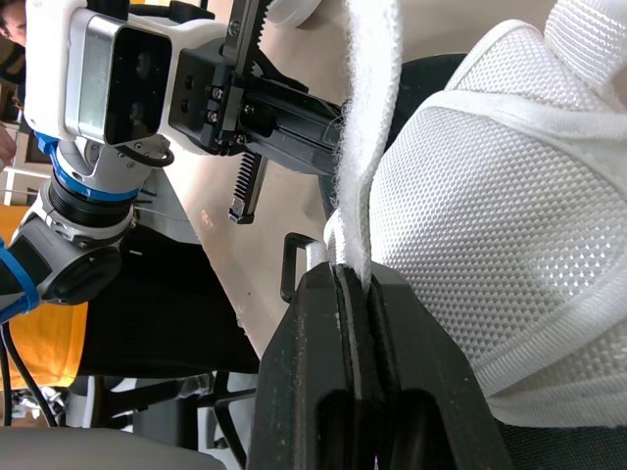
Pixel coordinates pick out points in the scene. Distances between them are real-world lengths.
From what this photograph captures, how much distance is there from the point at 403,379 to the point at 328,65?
217 millimetres

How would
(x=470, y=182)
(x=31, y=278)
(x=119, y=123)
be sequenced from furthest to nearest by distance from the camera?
(x=31, y=278) > (x=119, y=123) > (x=470, y=182)

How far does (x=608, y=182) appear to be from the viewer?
7.8cm

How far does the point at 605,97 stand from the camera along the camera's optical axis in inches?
3.47

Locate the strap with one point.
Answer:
[365, 126]

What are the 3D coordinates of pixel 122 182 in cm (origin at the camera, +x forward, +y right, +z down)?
(27.0, -13.6, -3.9)

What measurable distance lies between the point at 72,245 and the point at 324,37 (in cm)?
23.8

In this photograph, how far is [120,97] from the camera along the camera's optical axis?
14.6 cm

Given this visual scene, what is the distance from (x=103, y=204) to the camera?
0.910 ft

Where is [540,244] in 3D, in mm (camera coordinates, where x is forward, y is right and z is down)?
(84, 50, 2)

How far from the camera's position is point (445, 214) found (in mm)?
104

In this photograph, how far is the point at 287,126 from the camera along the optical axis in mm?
159

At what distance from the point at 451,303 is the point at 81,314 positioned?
2.277 feet

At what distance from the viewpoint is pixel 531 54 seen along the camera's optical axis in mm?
102

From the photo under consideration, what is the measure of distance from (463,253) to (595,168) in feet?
0.108

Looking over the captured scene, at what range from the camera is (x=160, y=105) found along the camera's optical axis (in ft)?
0.543

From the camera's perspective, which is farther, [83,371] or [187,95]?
[83,371]

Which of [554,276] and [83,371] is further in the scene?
[83,371]
